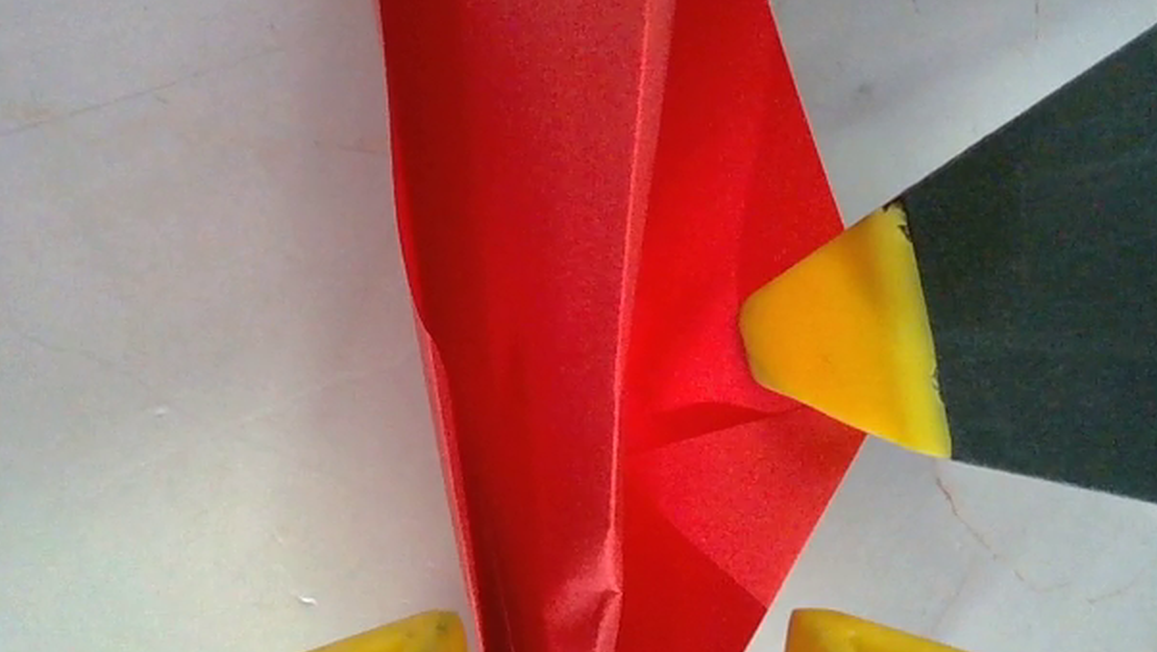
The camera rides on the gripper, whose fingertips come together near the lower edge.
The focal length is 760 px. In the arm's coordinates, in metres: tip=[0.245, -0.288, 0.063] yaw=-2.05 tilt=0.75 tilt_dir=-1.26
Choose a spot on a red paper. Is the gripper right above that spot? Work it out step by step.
Red paper: pixel (610, 172)
Where the gripper would land: (516, 598)
Gap right in the picture ≈ 0.022 m
Gap up in the picture ≈ 0.073 m
Picture right, in the arm's axes = (cos(yaw), sin(yaw)) = (cos(-2.05), sin(-2.05)) = (-0.461, -0.887)
Picture up, in the arm's axes = (-sin(yaw), cos(yaw)) = (0.887, -0.461)
Move = gap right · picture right + gap up · picture up = 0.022 · (-0.461, -0.887) + 0.073 · (0.887, -0.461) = (0.055, -0.053) m
Target = tip + move = (0.245, -0.288) + (0.055, -0.053) = (0.300, -0.341) m
Length of the move = √(0.055² + (-0.053)²) = 0.076 m
Lined up (within 0.02 m)? 0.076 ≥ 0.02, so no
